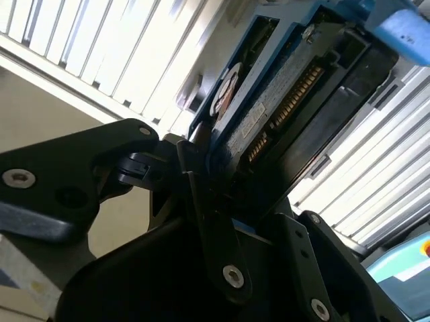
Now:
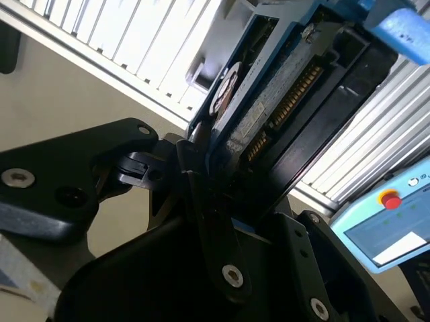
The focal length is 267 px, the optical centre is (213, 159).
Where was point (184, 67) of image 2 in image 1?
[174, 87]
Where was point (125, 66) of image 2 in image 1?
[98, 87]
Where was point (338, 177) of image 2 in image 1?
[368, 218]
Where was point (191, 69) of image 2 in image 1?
[185, 90]
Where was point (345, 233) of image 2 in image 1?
hidden
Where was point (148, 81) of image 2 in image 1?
[128, 104]
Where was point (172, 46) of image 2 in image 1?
[158, 60]
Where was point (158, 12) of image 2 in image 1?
[137, 15]
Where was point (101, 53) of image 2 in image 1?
[64, 69]
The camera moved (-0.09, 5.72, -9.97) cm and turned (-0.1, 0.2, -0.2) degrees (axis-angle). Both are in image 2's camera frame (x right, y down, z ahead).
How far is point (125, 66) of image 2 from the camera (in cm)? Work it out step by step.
Same point in image 1: (98, 87)
Lens distortion: small
Without the rotation = (98, 87) rotated by (0.1, -0.2, 0.2) degrees = (97, 86)
Disparity in x = 97 - 125 = -28 px
Pixels from centre = 97 - 213 = -116 px
Depth = (focal length * move right - pixels from centre * move ahead) / disparity = (267 * (-0.09) - (-116) * (-9.97)) / (-28) = (-24.03 - 1156.52) / (-28) = -1180.55 / (-28) = 42.2 cm
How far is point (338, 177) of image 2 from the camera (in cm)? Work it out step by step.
Same point in image 1: (368, 218)
Lens distortion: small
Without the rotation = (368, 218) rotated by (0.1, -0.2, 0.2) degrees = (366, 218)
Disparity in y = 218 - 177 = 41 px
Pixels from centre = 218 - 159 = 59 px
Depth = (focal length * move down - pixels from centre * move ahead) / disparity = (267 * 5.72 - 59 * (-9.97)) / 41 = (1527.24 - (-588.23)) / 41 = 2115.47 / 41 = 51.6 cm
